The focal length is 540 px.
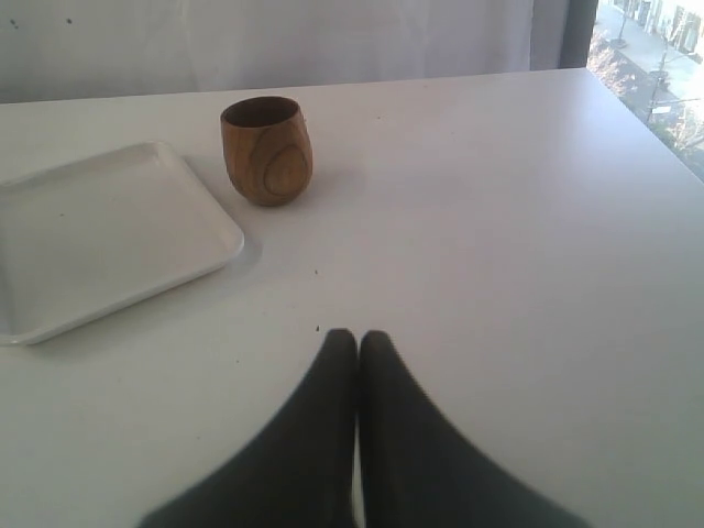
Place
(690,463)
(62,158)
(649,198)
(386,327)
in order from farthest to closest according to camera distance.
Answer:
(62,158), (649,198), (386,327), (690,463)

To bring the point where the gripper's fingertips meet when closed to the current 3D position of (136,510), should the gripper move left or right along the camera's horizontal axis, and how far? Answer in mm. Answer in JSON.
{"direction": "left", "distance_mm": 106}

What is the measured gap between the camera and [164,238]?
1.522 ft

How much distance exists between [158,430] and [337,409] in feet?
0.846

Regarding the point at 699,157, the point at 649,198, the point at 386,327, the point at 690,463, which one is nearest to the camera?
the point at 690,463

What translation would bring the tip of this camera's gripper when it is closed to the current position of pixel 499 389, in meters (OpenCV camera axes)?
(0.083, 0.053, 0.191)

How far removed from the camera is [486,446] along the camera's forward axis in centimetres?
28.2

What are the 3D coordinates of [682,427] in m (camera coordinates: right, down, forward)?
(0.172, 0.098, 0.283)

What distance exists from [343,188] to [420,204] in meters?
0.079

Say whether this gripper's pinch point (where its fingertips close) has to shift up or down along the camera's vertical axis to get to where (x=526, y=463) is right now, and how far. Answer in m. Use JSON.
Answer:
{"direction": "down", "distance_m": 0.079}

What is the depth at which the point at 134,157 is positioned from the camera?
58.8cm

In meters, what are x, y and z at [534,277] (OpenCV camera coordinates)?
(0.131, 0.028, 0.388)

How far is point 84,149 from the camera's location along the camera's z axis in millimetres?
635

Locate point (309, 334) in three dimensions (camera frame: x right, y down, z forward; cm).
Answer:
(-2.7, 6.3, 35.7)

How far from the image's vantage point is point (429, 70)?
0.811 meters

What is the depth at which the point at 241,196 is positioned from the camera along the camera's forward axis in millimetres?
518

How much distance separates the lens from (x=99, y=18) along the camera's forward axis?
752 millimetres

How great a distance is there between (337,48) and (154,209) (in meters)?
0.409

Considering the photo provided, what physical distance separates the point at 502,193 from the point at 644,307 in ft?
0.543

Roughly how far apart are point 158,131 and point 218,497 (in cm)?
66.0

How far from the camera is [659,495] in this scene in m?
0.255

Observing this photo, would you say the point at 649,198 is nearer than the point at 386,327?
No

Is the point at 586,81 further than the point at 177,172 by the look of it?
Yes

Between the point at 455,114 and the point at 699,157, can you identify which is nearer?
the point at 455,114

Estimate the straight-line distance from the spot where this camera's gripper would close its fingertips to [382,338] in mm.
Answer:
233

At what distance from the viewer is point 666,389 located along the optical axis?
0.303 meters
